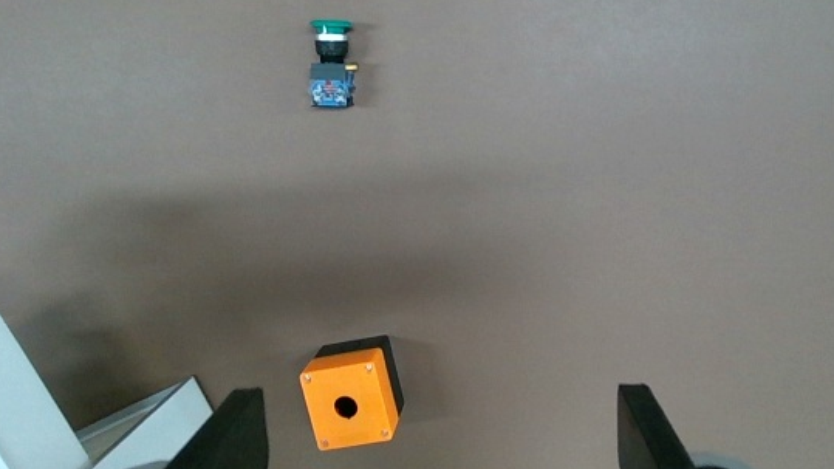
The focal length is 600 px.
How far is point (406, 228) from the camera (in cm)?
58.6
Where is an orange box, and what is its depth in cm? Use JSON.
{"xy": [348, 384], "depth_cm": 54.6}
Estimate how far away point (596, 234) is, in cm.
57.3
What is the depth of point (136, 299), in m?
0.617
